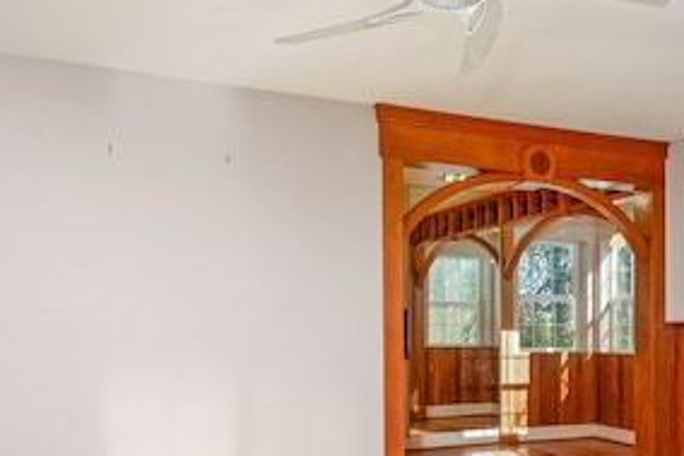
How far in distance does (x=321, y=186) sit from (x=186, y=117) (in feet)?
3.22

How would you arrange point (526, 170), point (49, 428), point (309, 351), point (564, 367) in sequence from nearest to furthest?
point (49, 428) → point (309, 351) → point (526, 170) → point (564, 367)

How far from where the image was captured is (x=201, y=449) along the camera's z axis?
3.95m

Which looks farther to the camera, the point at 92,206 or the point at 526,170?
the point at 526,170

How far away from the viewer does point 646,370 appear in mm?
5519

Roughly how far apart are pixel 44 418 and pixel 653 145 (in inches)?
202

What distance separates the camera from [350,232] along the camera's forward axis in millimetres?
4598

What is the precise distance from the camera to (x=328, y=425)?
4.30m

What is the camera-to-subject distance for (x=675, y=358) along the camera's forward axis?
5.46 m

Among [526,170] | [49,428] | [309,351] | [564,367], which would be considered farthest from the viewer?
[564,367]

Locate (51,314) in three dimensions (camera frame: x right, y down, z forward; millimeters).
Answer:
(-1711, 527, 3790)

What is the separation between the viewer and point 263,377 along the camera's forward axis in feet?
13.8

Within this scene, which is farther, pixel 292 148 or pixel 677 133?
pixel 677 133

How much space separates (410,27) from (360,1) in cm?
41

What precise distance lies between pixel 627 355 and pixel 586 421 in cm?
105

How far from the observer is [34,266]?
3.80 m

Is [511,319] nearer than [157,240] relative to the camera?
No

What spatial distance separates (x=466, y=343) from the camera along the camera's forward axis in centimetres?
1011

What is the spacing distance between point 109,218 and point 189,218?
477mm

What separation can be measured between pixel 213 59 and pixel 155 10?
60 cm

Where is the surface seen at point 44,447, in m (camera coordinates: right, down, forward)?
(-1.74, 1.28, 3.63)

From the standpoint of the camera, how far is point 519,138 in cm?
520

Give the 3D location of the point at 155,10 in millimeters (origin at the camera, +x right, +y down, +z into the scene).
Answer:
(-918, -1028, 3409)
